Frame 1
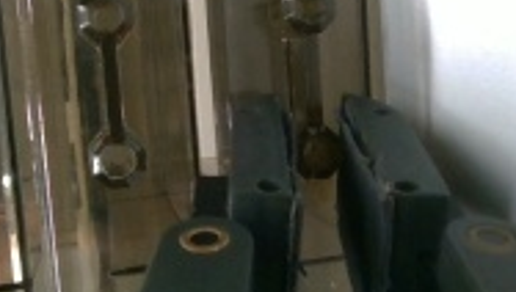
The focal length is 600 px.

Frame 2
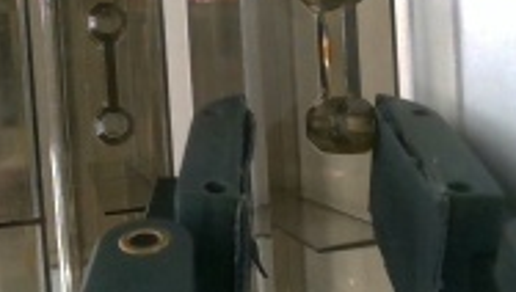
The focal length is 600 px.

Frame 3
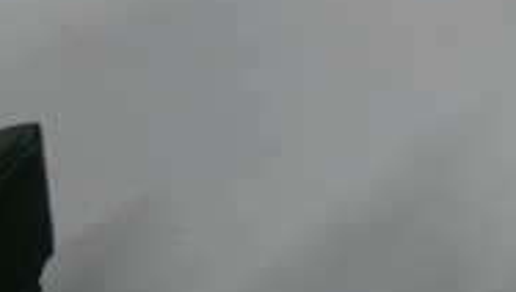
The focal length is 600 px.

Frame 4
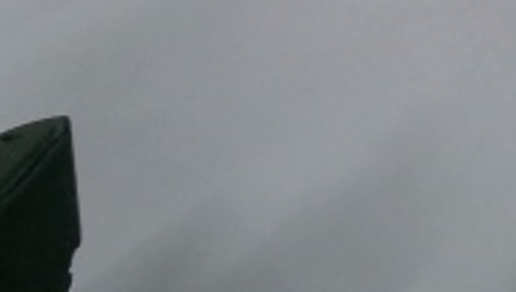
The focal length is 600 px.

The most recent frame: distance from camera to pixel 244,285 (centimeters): 12.7
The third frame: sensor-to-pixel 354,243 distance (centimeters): 11.9
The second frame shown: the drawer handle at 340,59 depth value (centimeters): 9.7
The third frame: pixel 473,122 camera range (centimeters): 13.5
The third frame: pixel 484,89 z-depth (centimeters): 14.0
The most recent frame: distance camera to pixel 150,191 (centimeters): 13.6
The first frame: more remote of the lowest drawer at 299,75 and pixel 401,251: lowest drawer at 299,75
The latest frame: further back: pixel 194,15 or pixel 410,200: pixel 194,15
